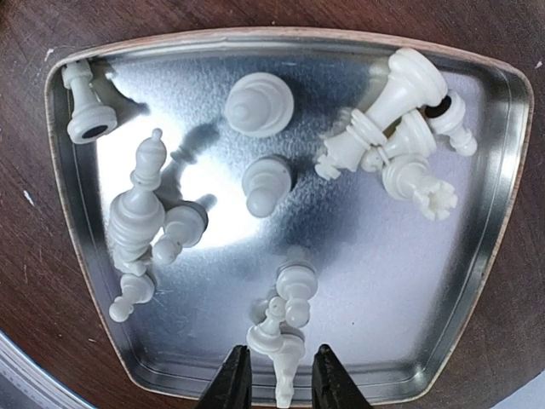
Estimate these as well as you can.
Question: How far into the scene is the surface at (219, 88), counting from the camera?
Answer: approx. 0.084 m

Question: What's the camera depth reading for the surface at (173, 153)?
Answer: approx. 0.093 m

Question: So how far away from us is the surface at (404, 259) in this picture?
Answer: approx. 0.105 m

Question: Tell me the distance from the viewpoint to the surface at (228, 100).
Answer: approx. 0.081 m

